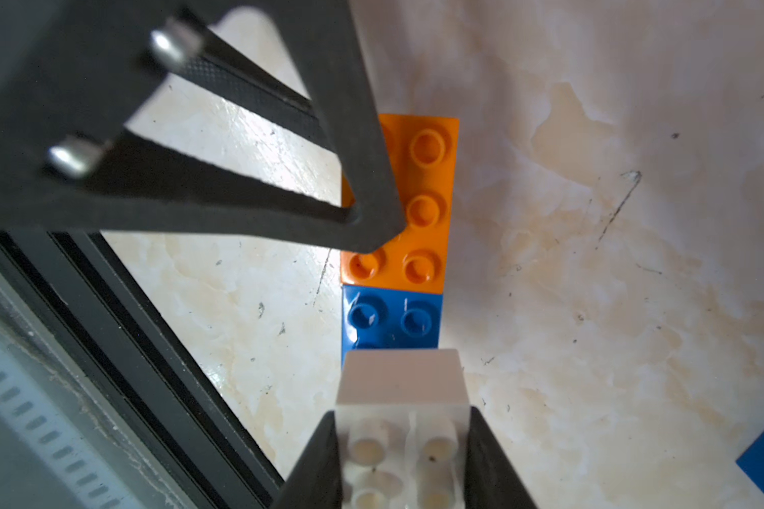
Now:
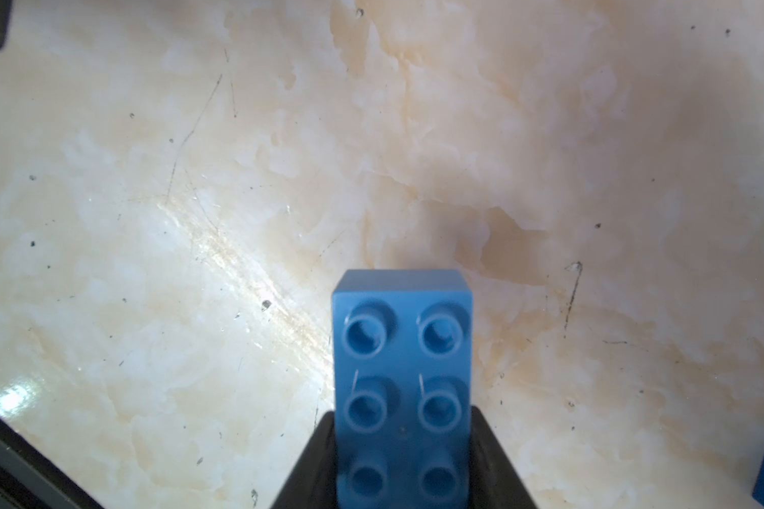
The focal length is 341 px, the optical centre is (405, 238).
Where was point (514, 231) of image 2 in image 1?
[577, 117]
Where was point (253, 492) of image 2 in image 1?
[261, 305]
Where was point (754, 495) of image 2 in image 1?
[738, 461]
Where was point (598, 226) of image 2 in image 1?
[674, 137]
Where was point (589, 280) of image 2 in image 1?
[644, 195]
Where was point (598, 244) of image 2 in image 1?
[667, 157]
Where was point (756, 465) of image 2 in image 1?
[752, 435]
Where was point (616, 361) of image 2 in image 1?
[643, 289]
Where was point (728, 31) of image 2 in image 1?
out of view
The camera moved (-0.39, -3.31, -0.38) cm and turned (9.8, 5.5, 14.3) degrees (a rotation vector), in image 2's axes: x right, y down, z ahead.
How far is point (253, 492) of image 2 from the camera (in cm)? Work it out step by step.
Match in image 1: (261, 305)
Lens distortion: small, but non-square pixels can throw off triangulation
Depth ≈ 16.1 cm
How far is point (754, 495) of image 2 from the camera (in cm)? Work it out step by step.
Match in image 1: (738, 461)
Lens distortion: small, but non-square pixels can throw off triangulation
Depth ≈ 18.0 cm
